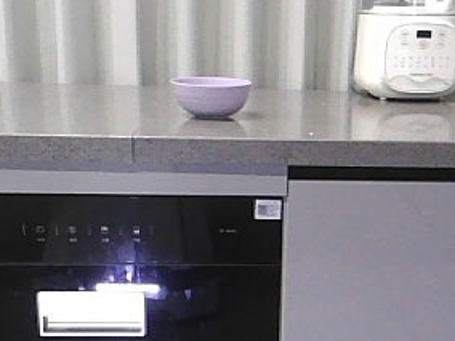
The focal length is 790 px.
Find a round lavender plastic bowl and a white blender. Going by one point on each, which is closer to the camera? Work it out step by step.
Round lavender plastic bowl: at (212, 96), depth ≈ 128.4 cm
White blender: at (407, 0), depth ≈ 162.7 cm
Depths: 128.4 < 162.7
Closer: round lavender plastic bowl
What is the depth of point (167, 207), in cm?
120.3
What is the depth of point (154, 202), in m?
1.20
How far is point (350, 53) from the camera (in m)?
1.77
